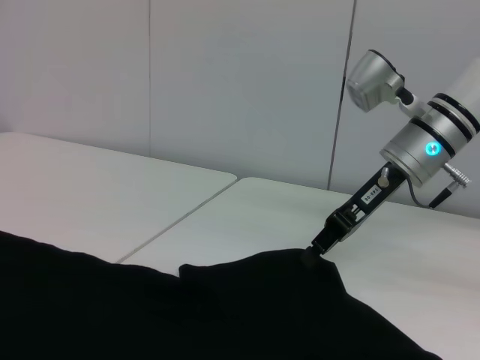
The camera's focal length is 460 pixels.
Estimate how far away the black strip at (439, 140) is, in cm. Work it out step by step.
Actual size ≈ 5.4 cm
Endpoints: (413, 118), (454, 153)
Apparent size = √((454 - 413)² + (153 - 118)²) = 54 px
Distance = focal length · actual size / apparent size = 460 · 5.4 / 54 = 46.0 cm
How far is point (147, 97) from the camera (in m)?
0.92
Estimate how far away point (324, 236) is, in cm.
51.3
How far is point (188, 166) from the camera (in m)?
0.90
